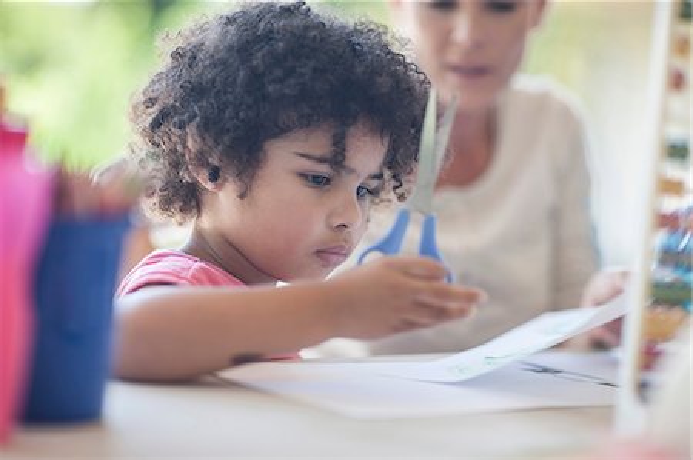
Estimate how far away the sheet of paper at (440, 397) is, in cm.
109.6
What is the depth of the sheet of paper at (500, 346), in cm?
118.7
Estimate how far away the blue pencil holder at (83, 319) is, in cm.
89.8
